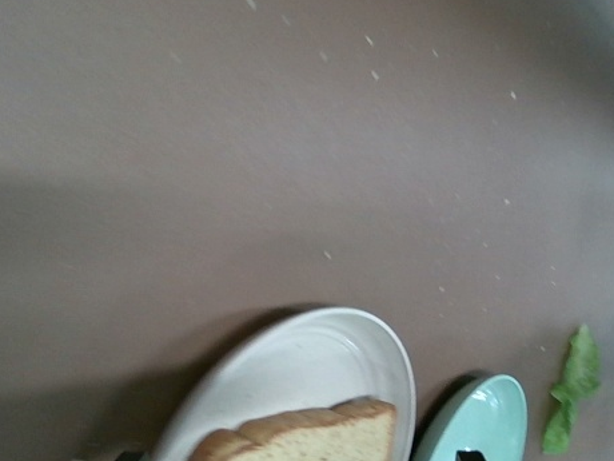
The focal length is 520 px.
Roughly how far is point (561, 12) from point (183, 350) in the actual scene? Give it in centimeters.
44.4 centimeters
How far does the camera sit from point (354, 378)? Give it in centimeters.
32.4 centimeters
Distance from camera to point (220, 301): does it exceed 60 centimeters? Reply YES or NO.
NO
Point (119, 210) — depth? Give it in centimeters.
21.0 centimeters
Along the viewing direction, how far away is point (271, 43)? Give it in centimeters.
25.0 centimeters
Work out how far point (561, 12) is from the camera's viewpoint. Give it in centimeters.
46.6 centimeters
